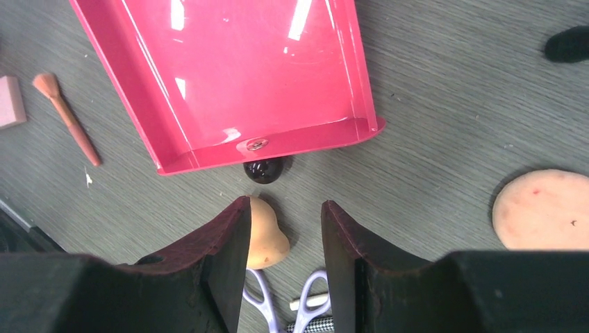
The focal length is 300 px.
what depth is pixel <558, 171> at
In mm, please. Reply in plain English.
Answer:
Maybe 173 mm.
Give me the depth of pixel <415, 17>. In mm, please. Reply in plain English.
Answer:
196 mm from the camera.
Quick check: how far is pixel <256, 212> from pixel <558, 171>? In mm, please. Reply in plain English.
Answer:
The distance is about 191 mm.
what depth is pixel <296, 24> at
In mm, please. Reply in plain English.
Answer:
It's about 196 mm away.
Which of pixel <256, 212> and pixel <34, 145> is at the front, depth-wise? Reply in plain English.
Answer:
Pixel <256, 212> is nearer.
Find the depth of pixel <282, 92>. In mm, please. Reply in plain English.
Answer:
Estimated at 218 mm.
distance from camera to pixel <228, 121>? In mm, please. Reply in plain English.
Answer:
Estimated at 238 mm.
